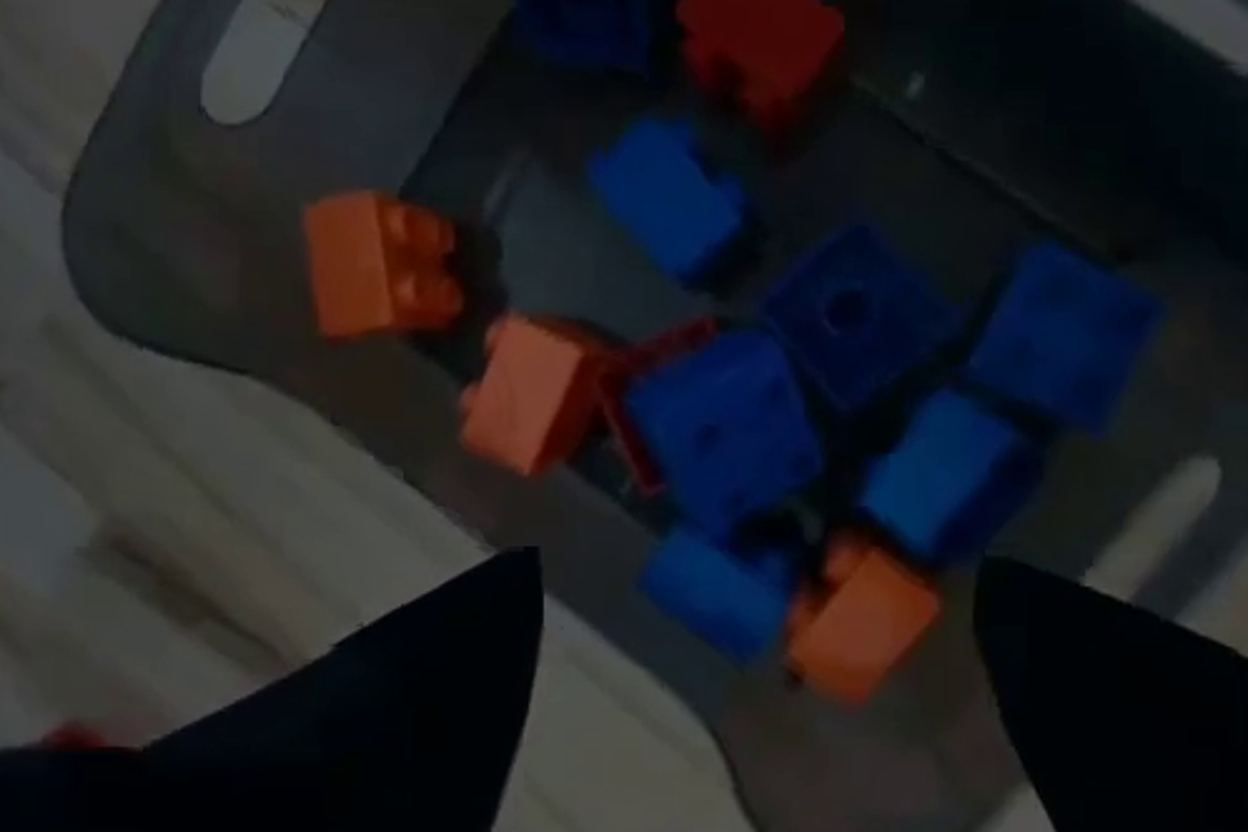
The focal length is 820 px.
Operator: Which piece, left or right, would the orange brick near column 379, row 244 land in if the picture were sliced top to bottom at a point between the red block near column 765, row 33 and the orange brick near column 379, row 244?
Robot: left
Operator: If a cloth is pulled across the picture starting from the left edge, which gets covered first: the orange brick near column 379, row 244 or the small blue brick near column 860, row 319?
Robot: the orange brick
Operator: Scanning the photo bottom row first and moving up, which gets encountered earlier, the small blue brick near column 860, row 319 or the red block near column 765, row 33?
Robot: the small blue brick
Operator: If the goal is to get the small blue brick near column 860, row 319 farther from the photo's vertical midline, should I tap its right or left side?
Robot: left
